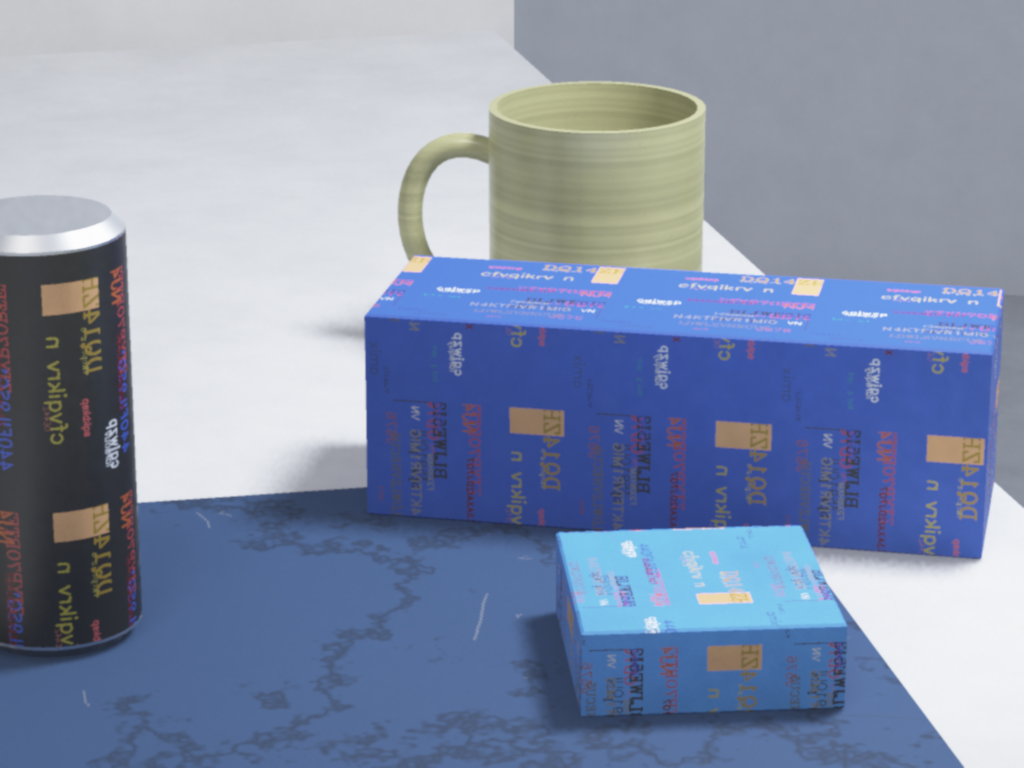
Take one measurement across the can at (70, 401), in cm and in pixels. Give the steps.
True size ≈ 14.0 cm
Opposite edges: (70, 655), (71, 196)
Size in the image = √((71 - 70)² + (655 - 196)²) = 459 px
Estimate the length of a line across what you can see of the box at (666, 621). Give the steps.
True size ≈ 8.9 cm
Opposite edges: (560, 625), (842, 616)
Size in the image = √((842 - 560)² + (625 - 616)²) = 282 px
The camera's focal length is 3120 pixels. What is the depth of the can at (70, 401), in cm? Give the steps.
Depth = focal length · true size / size in the image = 3120 · 14.0 / 459 = 95.2 cm
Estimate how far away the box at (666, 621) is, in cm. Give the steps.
Depth = focal length · true size / size in the image = 3120 · 8.9 / 282 = 98.5 cm
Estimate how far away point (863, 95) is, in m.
3.763
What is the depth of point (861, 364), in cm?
101.5
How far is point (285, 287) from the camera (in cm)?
132.0
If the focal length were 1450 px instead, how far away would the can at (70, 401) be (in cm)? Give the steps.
Depth = focal length · true size / size in the image = 1450 · 14.0 / 459 = 44.2 cm
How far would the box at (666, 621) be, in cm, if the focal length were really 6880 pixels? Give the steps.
Depth = focal length · true size / size in the image = 6880 · 8.9 / 282 = 217.1 cm
